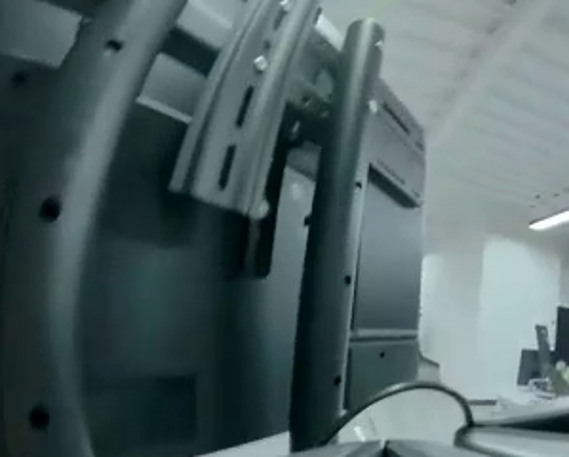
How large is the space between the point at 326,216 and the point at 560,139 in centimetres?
293.3

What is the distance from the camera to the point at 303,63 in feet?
1.02

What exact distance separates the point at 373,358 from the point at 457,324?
3.71m

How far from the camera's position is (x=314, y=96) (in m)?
0.31

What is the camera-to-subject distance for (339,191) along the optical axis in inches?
10.47

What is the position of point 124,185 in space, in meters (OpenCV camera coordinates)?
(-0.126, -0.037, 0.233)

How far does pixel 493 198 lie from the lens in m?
3.22

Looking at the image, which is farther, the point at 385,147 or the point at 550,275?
the point at 550,275

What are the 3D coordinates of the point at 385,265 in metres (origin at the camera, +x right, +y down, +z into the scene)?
(0.181, 0.064, 0.499)

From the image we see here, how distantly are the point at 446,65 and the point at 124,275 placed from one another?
225.6 cm

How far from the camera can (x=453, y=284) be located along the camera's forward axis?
346.0 cm

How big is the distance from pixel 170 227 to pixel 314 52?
9.63 inches

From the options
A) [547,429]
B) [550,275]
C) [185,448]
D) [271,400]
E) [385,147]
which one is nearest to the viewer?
[547,429]

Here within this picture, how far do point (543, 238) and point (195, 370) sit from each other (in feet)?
15.20

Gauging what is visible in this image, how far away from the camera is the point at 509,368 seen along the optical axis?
2703 millimetres

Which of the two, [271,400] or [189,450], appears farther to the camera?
[271,400]

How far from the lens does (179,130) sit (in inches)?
10.50

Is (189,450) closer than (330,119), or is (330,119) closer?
(189,450)

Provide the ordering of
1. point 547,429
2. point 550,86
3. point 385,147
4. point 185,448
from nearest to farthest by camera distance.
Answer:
point 547,429, point 185,448, point 385,147, point 550,86

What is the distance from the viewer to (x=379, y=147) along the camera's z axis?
38.7 centimetres

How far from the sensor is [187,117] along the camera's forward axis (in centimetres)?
27.0

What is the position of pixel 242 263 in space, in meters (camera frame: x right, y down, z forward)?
(-0.041, 0.034, 0.289)

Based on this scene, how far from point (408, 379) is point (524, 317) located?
3.85 metres
